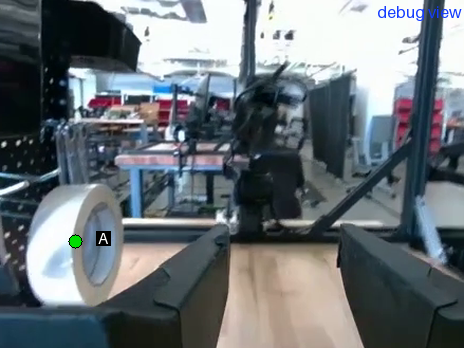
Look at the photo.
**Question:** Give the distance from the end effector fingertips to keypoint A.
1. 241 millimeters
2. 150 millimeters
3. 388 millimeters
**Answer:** 1

